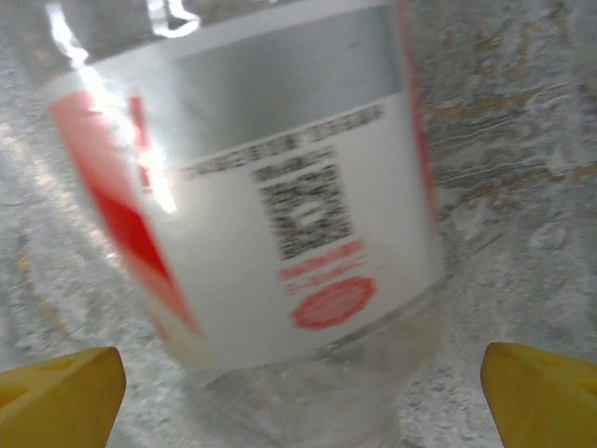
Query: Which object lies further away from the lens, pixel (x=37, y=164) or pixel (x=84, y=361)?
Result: pixel (x=37, y=164)
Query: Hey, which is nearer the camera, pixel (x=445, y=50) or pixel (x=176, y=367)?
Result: pixel (x=445, y=50)
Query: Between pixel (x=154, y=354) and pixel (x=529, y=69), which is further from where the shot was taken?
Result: pixel (x=154, y=354)
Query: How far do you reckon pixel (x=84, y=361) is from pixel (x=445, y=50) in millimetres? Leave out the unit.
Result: 122
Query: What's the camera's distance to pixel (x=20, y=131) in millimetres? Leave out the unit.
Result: 105
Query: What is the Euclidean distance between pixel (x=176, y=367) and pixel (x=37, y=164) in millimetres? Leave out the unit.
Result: 81
